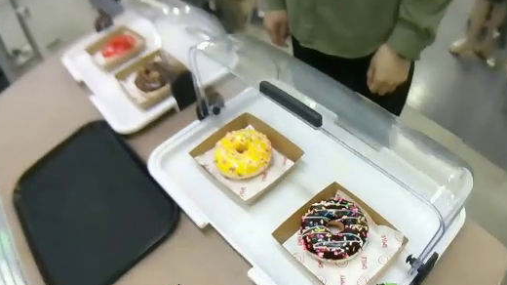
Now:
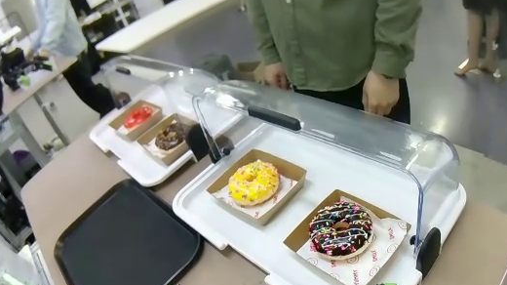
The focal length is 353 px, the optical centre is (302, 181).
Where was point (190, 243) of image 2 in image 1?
[165, 212]
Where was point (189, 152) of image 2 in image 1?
[172, 100]
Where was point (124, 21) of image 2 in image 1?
out of view
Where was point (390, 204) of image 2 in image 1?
[389, 211]
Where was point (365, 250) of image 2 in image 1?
[356, 256]
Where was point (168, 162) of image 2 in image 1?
[146, 107]
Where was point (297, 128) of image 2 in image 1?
[318, 124]
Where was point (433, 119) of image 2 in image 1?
[418, 91]
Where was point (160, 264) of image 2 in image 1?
[129, 230]
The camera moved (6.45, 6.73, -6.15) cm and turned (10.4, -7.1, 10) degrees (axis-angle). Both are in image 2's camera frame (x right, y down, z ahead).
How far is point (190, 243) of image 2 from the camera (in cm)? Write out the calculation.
Match in image 1: (165, 212)
Lens distortion: too large to triangulate
Estimated depth ≈ 59.1 cm
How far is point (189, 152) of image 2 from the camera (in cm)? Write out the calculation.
Match in image 1: (172, 100)
Lens distortion: too large to triangulate
Estimated depth ≈ 74.4 cm
